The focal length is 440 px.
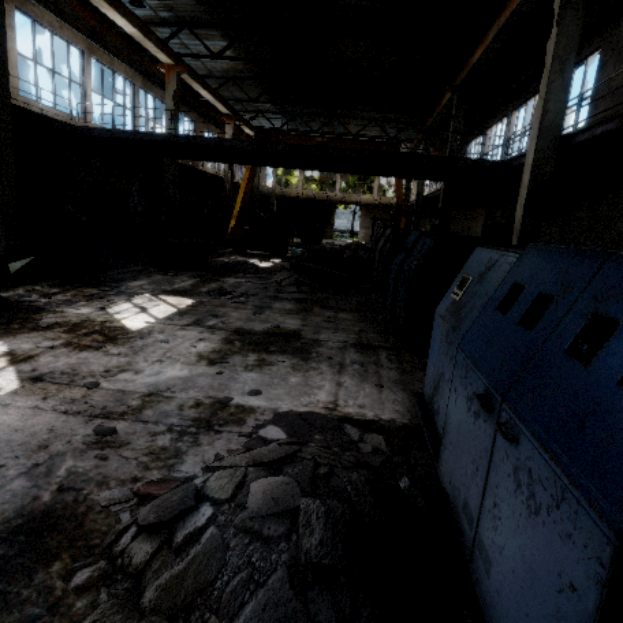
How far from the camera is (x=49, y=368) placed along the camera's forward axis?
4942 mm

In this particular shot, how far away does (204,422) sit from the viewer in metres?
3.96

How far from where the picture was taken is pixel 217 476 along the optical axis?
8.46ft

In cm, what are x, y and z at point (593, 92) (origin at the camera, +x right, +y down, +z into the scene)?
(837, -649, 1295)

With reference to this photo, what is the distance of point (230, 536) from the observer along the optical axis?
2.18 meters

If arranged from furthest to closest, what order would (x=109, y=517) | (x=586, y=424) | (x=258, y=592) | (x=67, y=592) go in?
(x=109, y=517) → (x=67, y=592) → (x=258, y=592) → (x=586, y=424)

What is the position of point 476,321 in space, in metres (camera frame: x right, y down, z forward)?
(1.21, 0.08, 3.18)

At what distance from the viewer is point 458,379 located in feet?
10.3

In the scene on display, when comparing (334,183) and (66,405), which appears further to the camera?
(334,183)

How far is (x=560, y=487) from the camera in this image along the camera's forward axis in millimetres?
1584

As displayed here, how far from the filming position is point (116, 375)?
4.88 m

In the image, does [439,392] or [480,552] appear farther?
[439,392]

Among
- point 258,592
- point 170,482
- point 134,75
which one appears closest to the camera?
point 258,592

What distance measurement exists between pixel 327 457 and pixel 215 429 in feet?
4.23

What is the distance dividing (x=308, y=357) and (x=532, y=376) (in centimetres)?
417

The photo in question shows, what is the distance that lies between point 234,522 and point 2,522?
1.45m

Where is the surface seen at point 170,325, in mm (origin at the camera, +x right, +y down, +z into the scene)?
(-2290, 238, 7139)

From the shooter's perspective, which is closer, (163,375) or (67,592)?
(67,592)

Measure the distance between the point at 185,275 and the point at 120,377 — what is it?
27.0 feet

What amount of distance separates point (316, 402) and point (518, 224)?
24.2 ft

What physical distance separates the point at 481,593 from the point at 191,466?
2083 millimetres

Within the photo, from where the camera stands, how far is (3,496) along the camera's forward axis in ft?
9.10

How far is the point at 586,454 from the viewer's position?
1.52 metres
